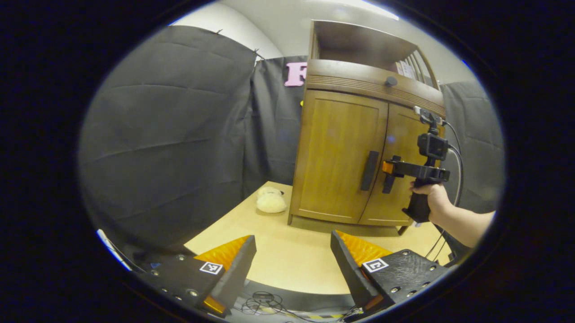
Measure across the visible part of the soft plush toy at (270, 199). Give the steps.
Physical size ≈ 13.3 cm
Edges: (257, 199), (283, 199)
Size in the image = 283 − 257 = 26 px
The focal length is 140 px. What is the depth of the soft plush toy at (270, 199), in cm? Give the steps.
Depth = focal length × physical size / size in the image = 140 × 13.3 / 26 = 71.6 cm
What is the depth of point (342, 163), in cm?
47.1
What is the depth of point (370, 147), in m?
0.430
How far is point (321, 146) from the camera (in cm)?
47.0
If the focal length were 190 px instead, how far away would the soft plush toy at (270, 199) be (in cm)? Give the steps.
Depth = focal length × physical size / size in the image = 190 × 13.3 / 26 = 97.2 cm
